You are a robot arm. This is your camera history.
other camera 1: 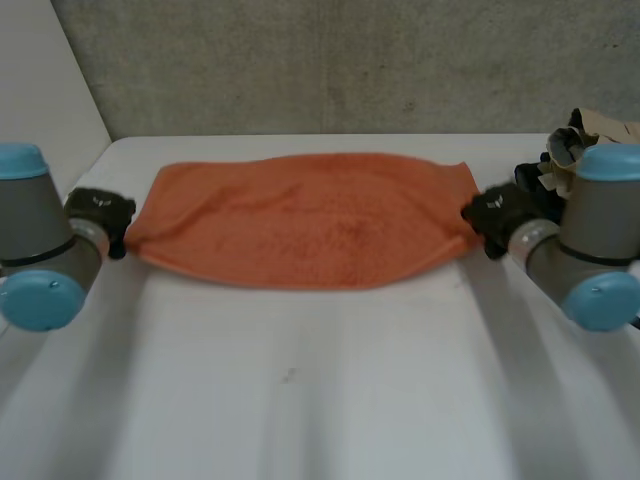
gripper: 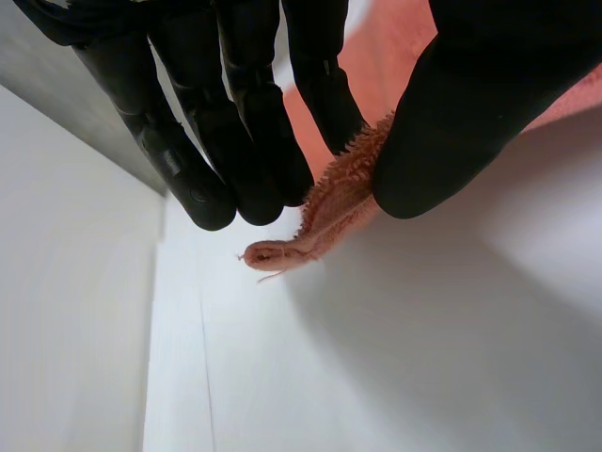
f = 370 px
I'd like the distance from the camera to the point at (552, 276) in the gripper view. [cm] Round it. 14 centimetres
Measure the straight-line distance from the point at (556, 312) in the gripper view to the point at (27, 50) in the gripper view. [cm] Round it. 65 centimetres
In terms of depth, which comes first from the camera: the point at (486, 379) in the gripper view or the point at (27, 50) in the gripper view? the point at (486, 379) in the gripper view
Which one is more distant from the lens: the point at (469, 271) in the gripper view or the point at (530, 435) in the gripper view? the point at (469, 271) in the gripper view
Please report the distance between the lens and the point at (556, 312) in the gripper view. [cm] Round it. 13 centimetres
